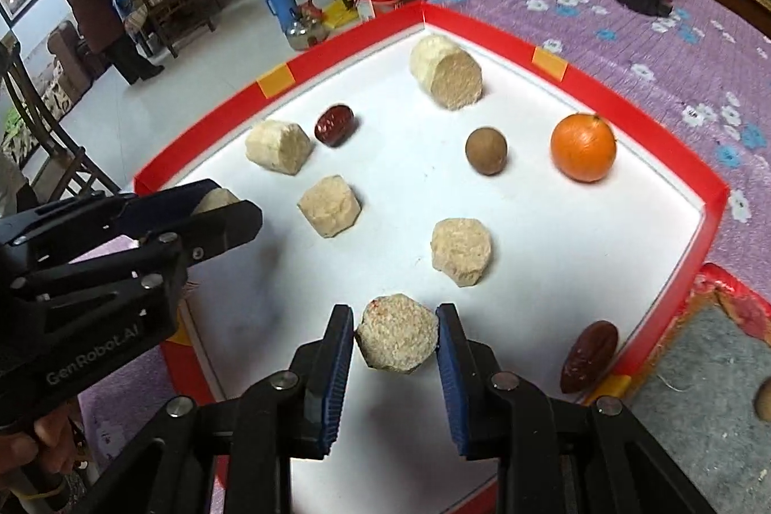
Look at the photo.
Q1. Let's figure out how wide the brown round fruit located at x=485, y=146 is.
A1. About 2.0 centimetres across.

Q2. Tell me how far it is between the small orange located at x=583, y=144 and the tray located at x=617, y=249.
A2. Looks like 5.2 centimetres.

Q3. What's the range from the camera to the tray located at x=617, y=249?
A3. Approximately 14.0 centimetres.

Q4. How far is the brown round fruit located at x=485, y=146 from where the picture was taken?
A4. It's 15.7 centimetres away.

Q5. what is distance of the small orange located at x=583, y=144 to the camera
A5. 14.2 centimetres, roughly.

